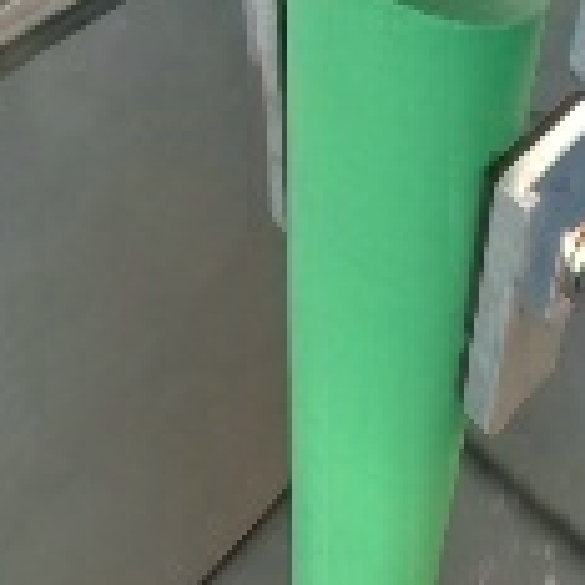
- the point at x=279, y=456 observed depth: 440 millimetres.
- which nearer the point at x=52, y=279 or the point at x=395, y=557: The point at x=395, y=557.
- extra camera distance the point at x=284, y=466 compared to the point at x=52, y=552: 62 millimetres.
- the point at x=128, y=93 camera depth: 421 millimetres.
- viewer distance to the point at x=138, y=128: 421 millimetres.
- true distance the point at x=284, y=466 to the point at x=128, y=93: 168 millimetres.
